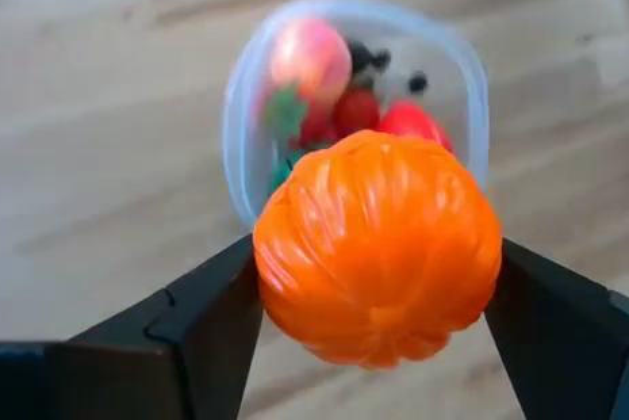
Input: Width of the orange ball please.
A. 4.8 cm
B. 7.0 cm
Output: A. 4.8 cm
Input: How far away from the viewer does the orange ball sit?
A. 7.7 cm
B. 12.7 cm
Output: A. 7.7 cm
